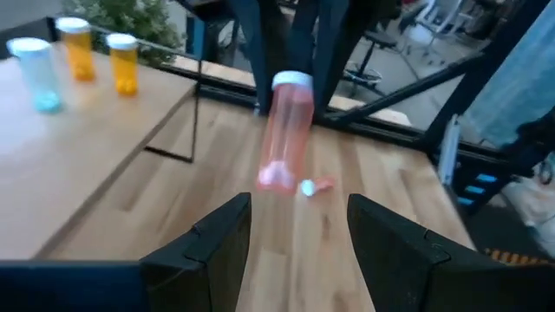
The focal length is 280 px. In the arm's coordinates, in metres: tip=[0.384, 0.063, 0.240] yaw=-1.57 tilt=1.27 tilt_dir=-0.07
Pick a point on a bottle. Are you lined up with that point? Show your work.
Bottle: at (29, 48)
Spot straight below the gripper: below the image
Gap right in the image ≈ -0.215 m
Gap up in the image ≈ 0.164 m
Image right, in the arm's axes = (cos(yaw), sin(yaw)) = (cos(-1.57), sin(-1.57)) = (0.001, -1.000)
Image up, in the arm's axes = (-sin(yaw), cos(yaw)) = (1.000, 0.001)
Move = gap right · image right + gap up · image up = -0.215 · (0.001, -1.000) + 0.164 · (1.000, 0.001) = (0.164, 0.215) m
Goal = tip + move = (0.384, 0.063) + (0.164, 0.215) = (0.548, 0.278) m
Length of the move = √(0.164² + 0.215²) = 0.270 m
Lined up (within 0.02 m)? 0.270 ≥ 0.02, so no
